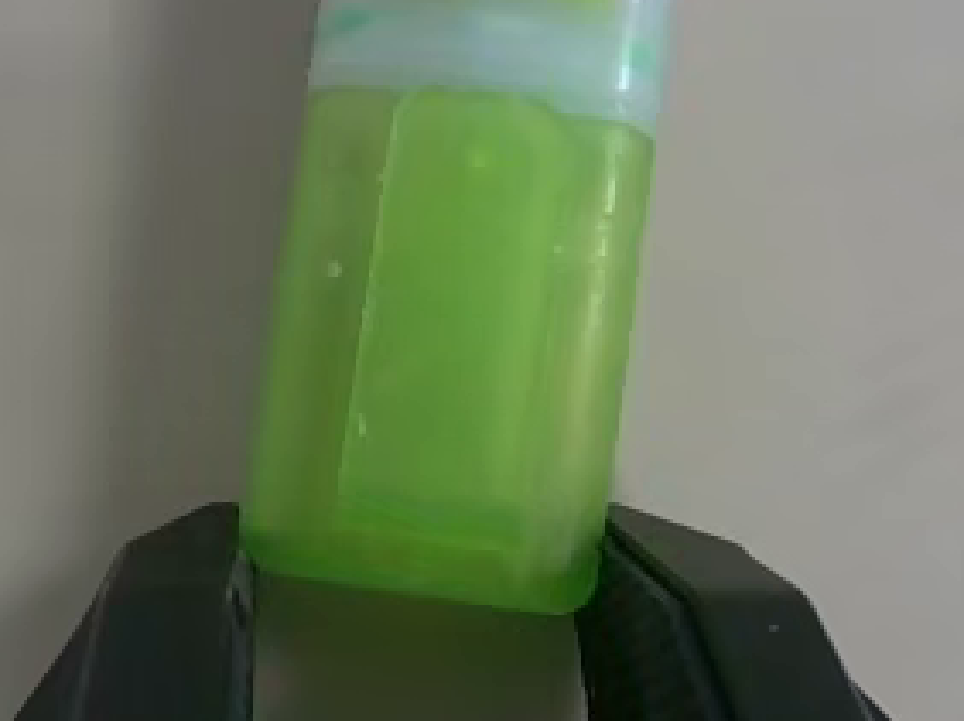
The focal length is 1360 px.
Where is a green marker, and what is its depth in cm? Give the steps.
Position in the image: (476, 158)
Opposite edges: (313, 72), (655, 121)
Size in the image = sqrt((655 - 313)^2 + (121 - 72)^2) = 345 px
Real size: about 2.1 cm
Distance from the camera = focal length * real size / size in the image = 1360 * 2.1 / 345 = 8.3 cm
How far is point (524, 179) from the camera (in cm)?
8.3
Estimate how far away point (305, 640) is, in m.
0.098
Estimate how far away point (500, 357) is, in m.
0.082
